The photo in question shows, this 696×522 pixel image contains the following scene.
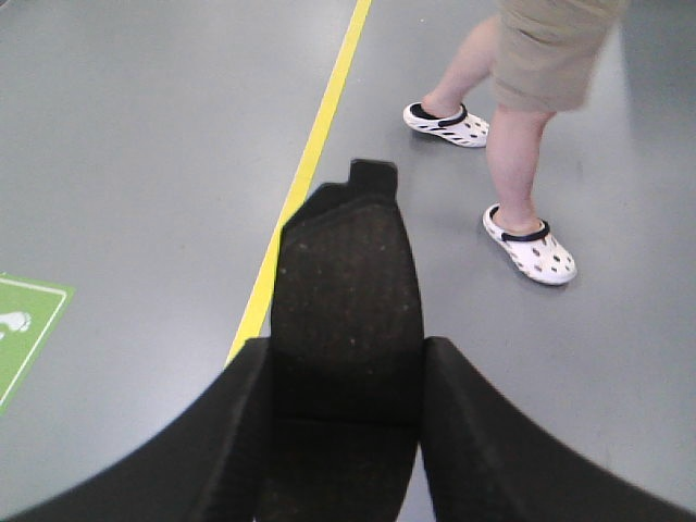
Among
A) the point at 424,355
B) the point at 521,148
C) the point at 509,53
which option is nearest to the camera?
the point at 424,355

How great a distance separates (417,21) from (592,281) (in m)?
1.220

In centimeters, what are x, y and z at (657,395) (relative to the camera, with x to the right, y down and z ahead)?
(68.2, 33.8, 118.5)

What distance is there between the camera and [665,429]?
3.740 ft

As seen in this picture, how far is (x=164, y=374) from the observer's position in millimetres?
1221

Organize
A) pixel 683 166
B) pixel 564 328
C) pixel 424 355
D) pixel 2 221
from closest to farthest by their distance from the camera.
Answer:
pixel 424 355 < pixel 564 328 < pixel 2 221 < pixel 683 166

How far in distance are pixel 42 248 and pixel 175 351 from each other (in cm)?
50.6

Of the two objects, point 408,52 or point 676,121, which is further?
point 408,52

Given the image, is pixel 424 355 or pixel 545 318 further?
pixel 545 318

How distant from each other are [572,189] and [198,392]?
3.762 feet

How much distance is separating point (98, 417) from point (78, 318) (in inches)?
10.53

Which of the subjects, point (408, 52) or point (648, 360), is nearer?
point (648, 360)

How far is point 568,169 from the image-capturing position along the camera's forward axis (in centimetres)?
159.6

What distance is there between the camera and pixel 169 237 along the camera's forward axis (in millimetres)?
1450

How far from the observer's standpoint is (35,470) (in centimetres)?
110.6

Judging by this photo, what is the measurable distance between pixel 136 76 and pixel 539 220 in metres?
1.411

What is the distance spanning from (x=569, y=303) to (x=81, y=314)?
3.924ft

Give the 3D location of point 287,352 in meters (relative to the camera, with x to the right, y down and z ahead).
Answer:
(-0.013, 0.025, 0.119)

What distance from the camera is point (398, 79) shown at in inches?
72.64

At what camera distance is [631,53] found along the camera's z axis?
1931 millimetres

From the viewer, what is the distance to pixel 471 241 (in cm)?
143.5

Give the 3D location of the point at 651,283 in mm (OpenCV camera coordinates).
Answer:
(767, 105, 1356)

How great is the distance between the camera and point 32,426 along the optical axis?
115.7 centimetres
